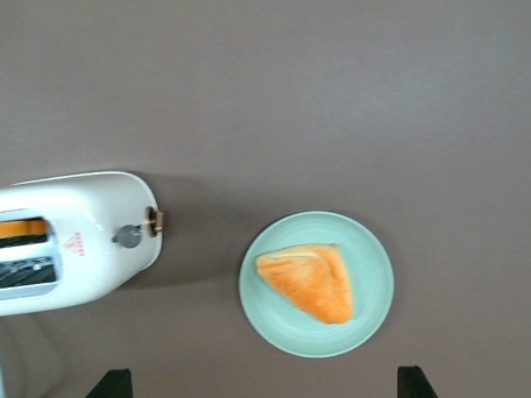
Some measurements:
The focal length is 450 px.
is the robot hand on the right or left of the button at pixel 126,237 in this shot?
right

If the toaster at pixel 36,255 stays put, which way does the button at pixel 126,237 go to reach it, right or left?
left

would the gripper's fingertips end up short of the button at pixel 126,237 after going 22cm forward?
Yes.

